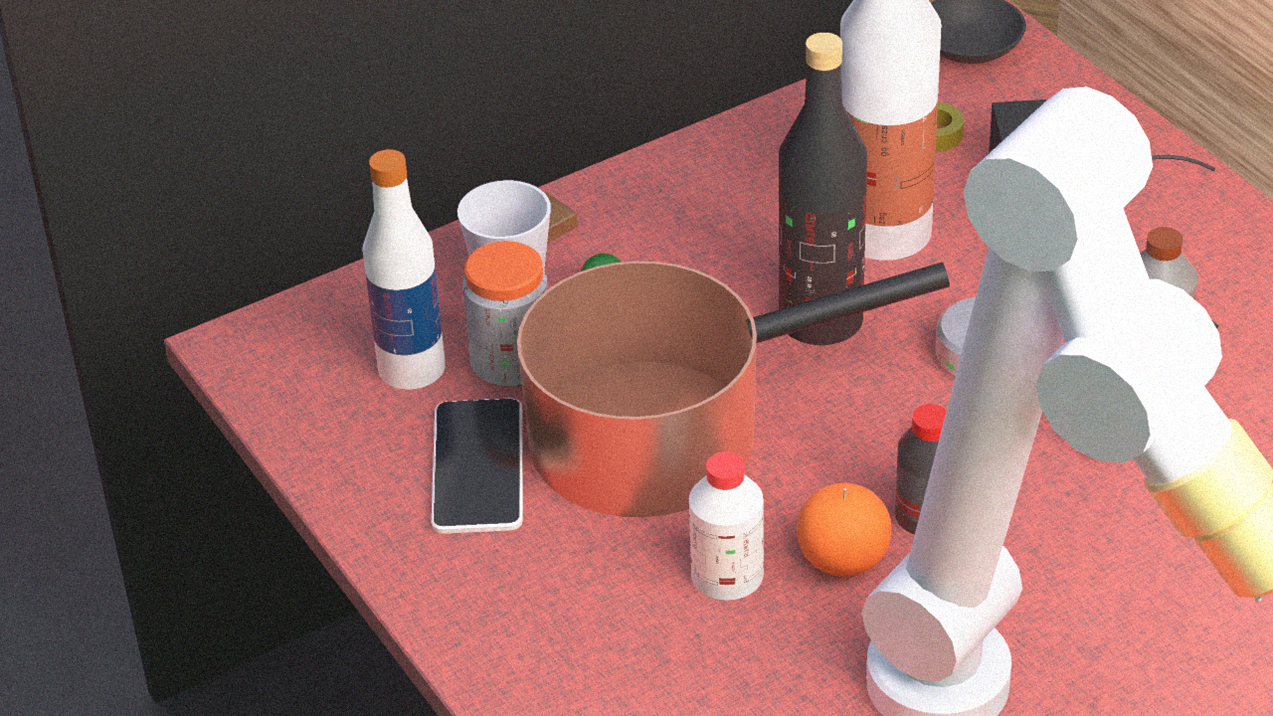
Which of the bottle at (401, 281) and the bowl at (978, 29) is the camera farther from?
the bowl
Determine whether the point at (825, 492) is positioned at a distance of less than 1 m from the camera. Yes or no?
no
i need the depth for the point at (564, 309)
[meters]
about 2.42 m
